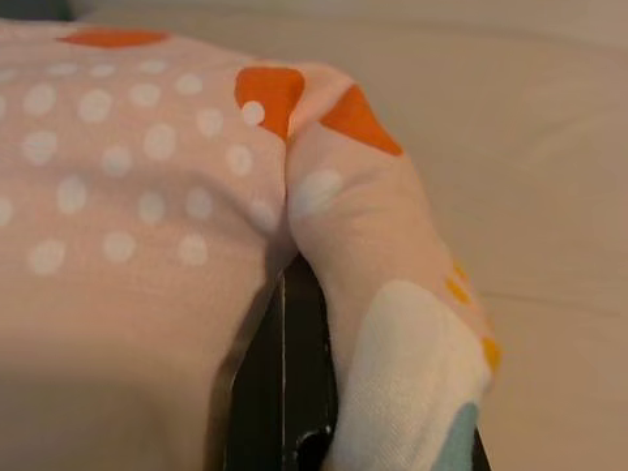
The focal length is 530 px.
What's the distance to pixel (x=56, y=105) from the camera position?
3.8 in

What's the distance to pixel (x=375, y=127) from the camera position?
4.5 in

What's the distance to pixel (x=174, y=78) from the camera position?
4.3 in

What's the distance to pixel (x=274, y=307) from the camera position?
3.2 in

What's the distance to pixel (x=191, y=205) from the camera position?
3.8 in

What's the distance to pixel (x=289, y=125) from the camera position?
4.4 in

